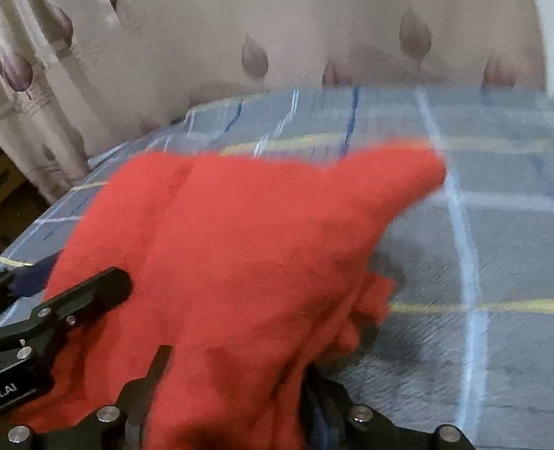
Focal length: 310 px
### Between the spot at [433, 89] and the spot at [413, 344], what's closest to the camera?
spot at [413, 344]

### Work out how far the spot at [450, 159] is from the camera's viewpoint. Give it in meters.
0.261

### camera to the spot at [296, 382] distance pls
Give it in meters.
0.089

